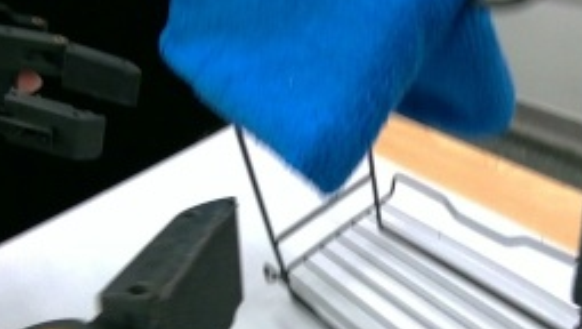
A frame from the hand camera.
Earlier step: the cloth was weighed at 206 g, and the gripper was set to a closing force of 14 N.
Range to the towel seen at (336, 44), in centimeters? 15.1 cm, roughly.
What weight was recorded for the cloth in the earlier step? The cloth was recorded at 206 g.
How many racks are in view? Just one
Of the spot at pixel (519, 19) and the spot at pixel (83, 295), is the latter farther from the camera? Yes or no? No
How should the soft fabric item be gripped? Pinch a fold firmly
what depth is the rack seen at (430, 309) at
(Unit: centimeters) I'd say 36.6 cm.
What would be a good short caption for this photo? Blue towel above a wire rack
